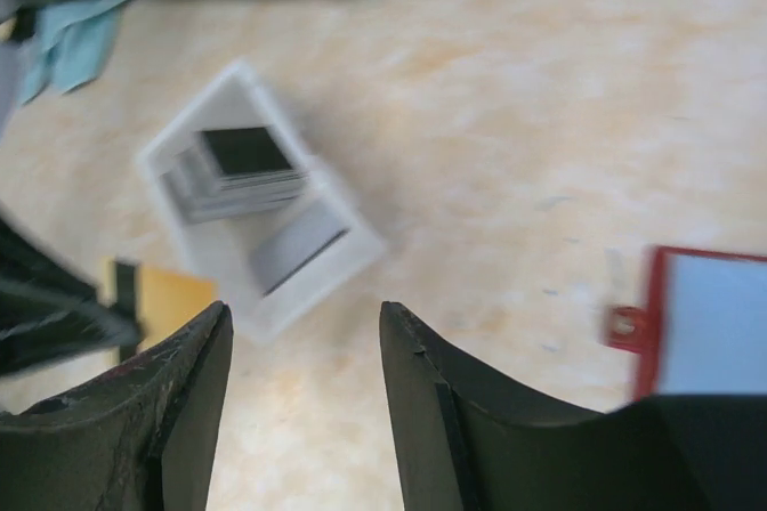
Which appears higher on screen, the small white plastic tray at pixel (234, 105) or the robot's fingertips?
the small white plastic tray at pixel (234, 105)
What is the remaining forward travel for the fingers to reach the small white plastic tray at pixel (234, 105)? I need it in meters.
0.255
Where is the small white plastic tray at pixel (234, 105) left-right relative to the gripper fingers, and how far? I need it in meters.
left 0.064
